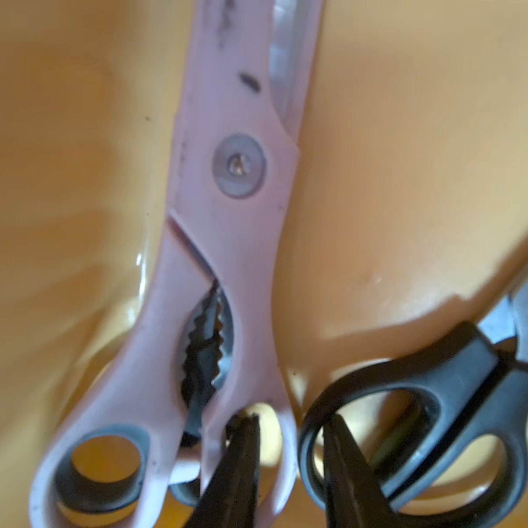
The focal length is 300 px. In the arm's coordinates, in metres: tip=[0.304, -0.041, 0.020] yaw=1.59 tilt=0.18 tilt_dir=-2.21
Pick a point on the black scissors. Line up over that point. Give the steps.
Black scissors: pixel (474, 378)
Going straight down, the gripper lands at: (291, 429)
Error right in the picture ~ 0.051 m
Error up in the picture ~ 0.022 m
Picture right, in the arm's axes = (cos(yaw), sin(yaw)) = (cos(1.59), sin(1.59)) = (-0.019, 1.000)
Picture up, in the arm's axes = (-sin(yaw), cos(yaw)) = (-1.000, -0.019)
Move = error right * picture right + error up * picture up = 0.051 * (-0.019, 1.000) + 0.022 * (-1.000, -0.019) = (-0.023, 0.051) m
Target = tip + move = (0.304, -0.041) + (-0.023, 0.051) = (0.281, 0.010) m
Length of the move = sqrt((-0.023)**2 + 0.051**2) = 0.056 m
Lined up already (within 0.02 m)? 0.056 >= 0.02, so no
